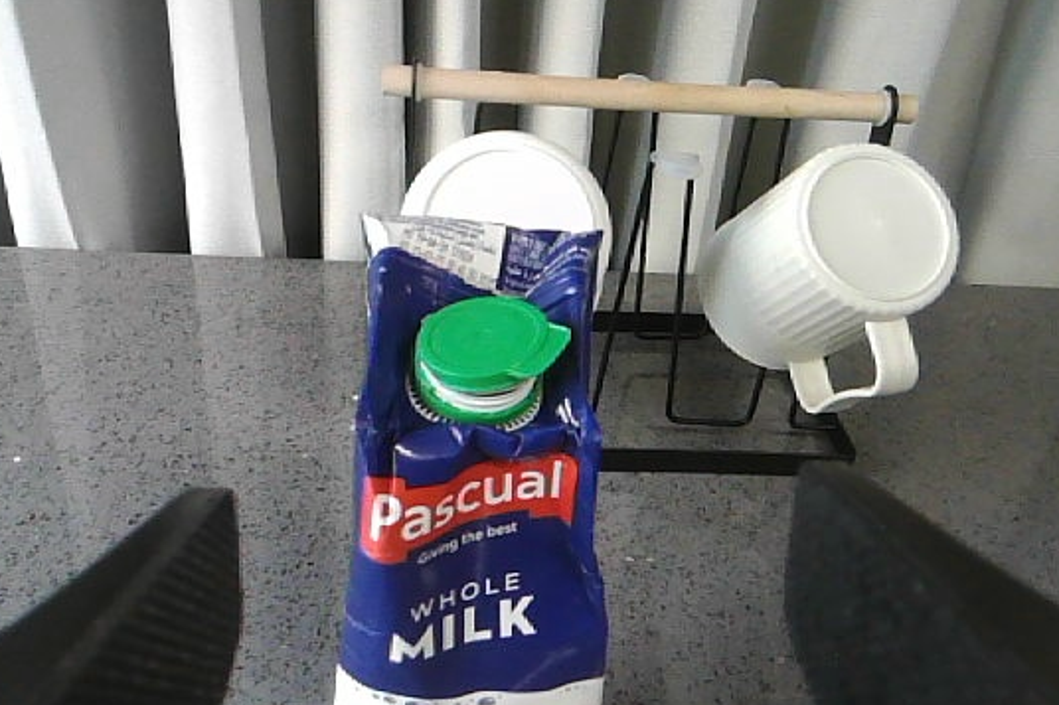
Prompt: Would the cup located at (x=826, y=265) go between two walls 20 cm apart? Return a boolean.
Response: true

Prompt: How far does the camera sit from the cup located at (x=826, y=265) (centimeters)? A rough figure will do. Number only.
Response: 39

